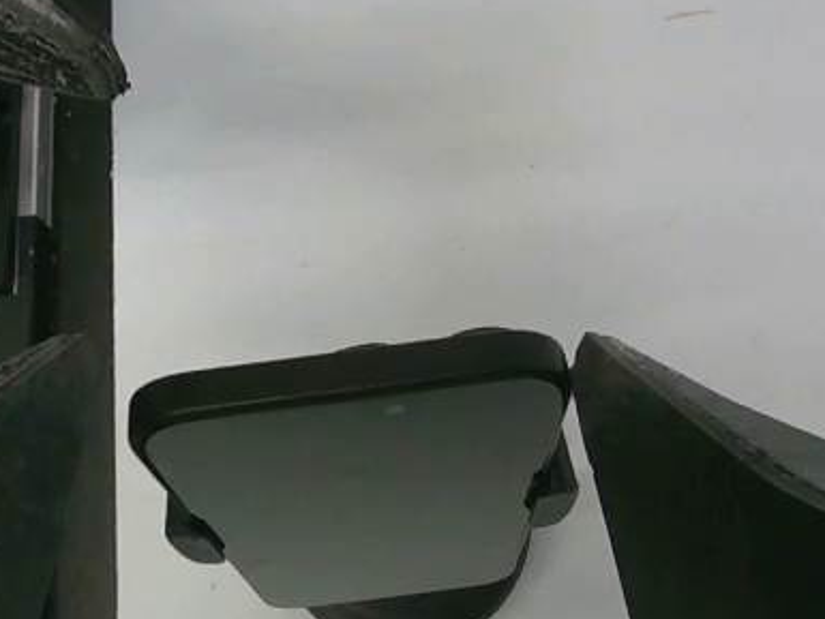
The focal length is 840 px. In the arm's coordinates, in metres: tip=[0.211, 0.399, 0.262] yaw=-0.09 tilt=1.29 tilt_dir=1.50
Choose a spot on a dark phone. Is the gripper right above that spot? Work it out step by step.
Dark phone: pixel (361, 476)
Where the gripper would land: (376, 509)
Error right in the picture ≈ 0.004 m
Error up in the picture ≈ -0.019 m, after correcting for the viewing angle (in raw pixels, the point is above the landing spot)
Picture right, in the arm's axes = (cos(yaw), sin(yaw)) = (cos(-0.09), sin(-0.09)) = (0.996, -0.090)
Picture up, in the arm's axes = (-sin(yaw), cos(yaw)) = (0.090, 0.996)
Move = error right × picture right + error up × picture up = 0.004 × (0.996, -0.090) + (-0.019) × (0.090, 0.996) = (0.002, -0.019) m
New position = tip + move = (0.211, 0.399) + (0.002, -0.019) = (0.213, 0.380) m
Distance to move = √(0.002² + (-0.019)²) = 0.019 m
Lined up (within 0.02 m)? 0.019 < 0.02, so yes
